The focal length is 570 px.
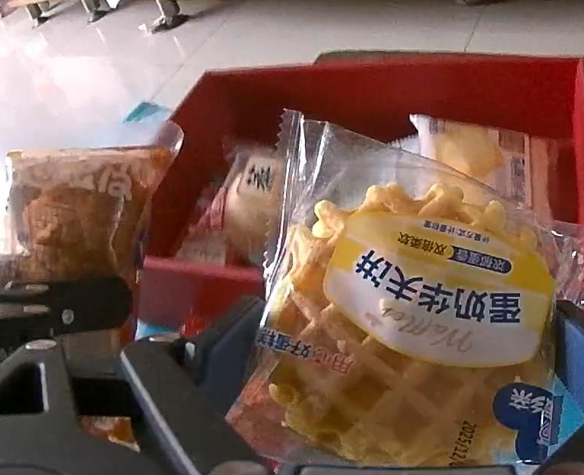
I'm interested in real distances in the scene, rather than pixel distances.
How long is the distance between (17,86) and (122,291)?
5.052ft

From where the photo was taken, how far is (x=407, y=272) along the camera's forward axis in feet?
0.418

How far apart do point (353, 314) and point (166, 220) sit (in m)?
0.287

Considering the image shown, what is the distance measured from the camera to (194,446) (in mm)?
68

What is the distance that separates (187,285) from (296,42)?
2.838 ft

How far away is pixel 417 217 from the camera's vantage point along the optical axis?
0.134m

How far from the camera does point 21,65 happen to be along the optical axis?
1.566m

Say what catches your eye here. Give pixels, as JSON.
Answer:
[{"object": "clear-wrapped waffle pack", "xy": [399, 317]}]

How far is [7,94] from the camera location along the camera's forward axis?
4.778ft

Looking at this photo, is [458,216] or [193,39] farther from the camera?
[193,39]

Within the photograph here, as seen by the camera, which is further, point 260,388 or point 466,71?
point 466,71

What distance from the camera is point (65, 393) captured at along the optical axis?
3.04 inches

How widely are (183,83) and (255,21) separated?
22.0 cm

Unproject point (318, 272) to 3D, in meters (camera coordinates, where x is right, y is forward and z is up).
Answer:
(0.006, 0.134, -0.008)

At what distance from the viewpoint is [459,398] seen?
0.117 metres

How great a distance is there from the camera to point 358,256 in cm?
13.1

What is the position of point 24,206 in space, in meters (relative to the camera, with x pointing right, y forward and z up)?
(-0.109, 0.212, 0.010)

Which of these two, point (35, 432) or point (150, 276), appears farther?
point (150, 276)
